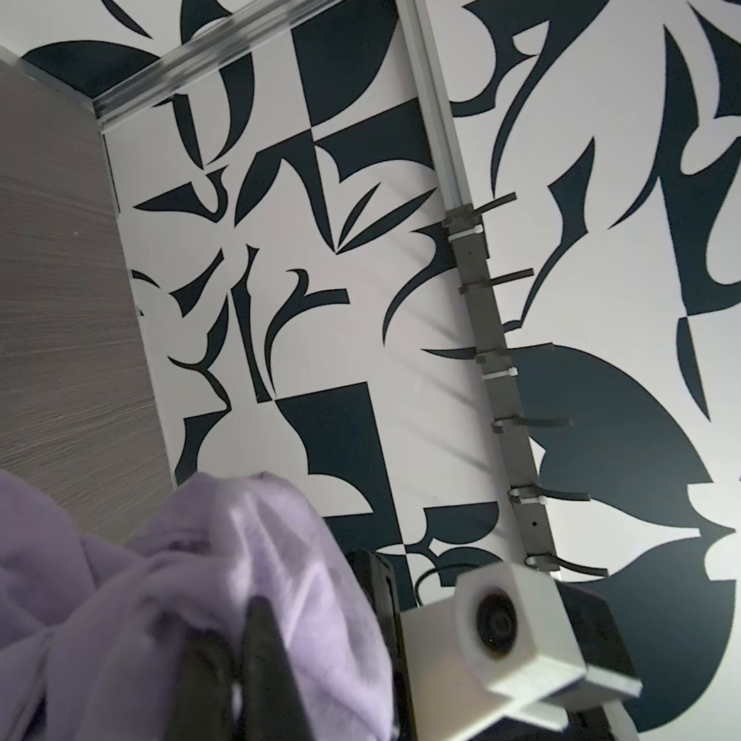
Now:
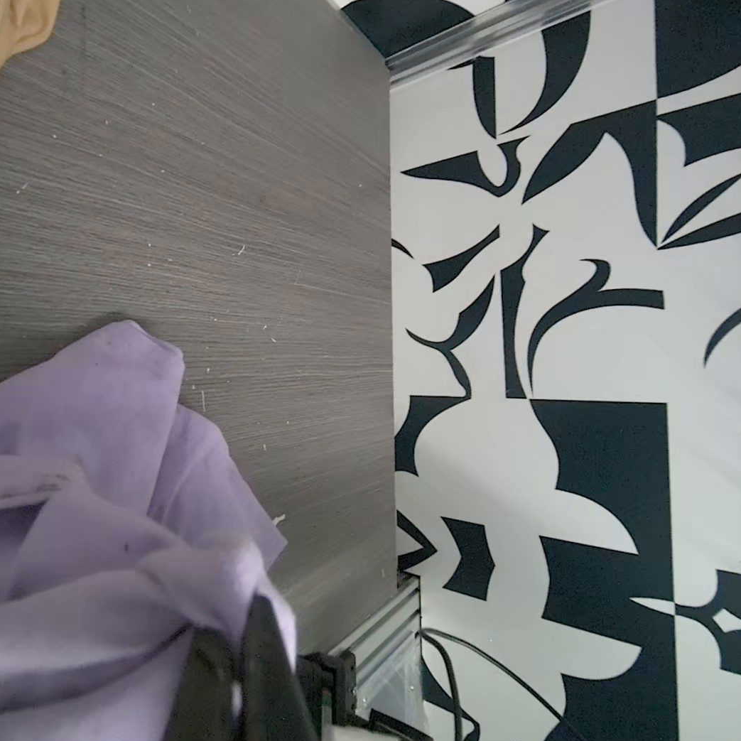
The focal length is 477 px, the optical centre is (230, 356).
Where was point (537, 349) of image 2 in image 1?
[271, 355]
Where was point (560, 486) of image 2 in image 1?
[311, 470]
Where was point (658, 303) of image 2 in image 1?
[345, 299]
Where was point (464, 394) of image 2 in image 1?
[226, 407]
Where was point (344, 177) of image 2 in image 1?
[52, 230]
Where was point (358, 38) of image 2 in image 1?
[47, 86]
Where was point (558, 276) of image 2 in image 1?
[273, 288]
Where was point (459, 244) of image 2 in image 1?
[194, 270]
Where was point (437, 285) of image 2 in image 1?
[184, 311]
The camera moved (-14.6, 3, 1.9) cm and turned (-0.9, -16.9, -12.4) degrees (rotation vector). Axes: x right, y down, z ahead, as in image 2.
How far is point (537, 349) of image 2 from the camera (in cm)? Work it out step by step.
Same point in image 1: (271, 355)
Lens distortion: small
Corrected for the turn = (271, 355) rotated by (0.9, 16.9, 12.4) degrees = (420, 373)
Parallax in x = 420 - 537 = -117 px
Pixels from centre = 420 - 230 = 190 px
Depth = (focal length · move right - pixels from centre · move ahead) / parallax = (477 · (-14.6) - 190 · 1.9) / (-117) = (-6964.2 - 361) / (-117) = -7325.2 / (-117) = 62.6 cm
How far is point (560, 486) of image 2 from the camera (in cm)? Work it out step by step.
Same point in image 1: (311, 470)
Lens distortion: small, but non-square pixels can throw off triangulation
Estimated depth ≈ 60.3 cm
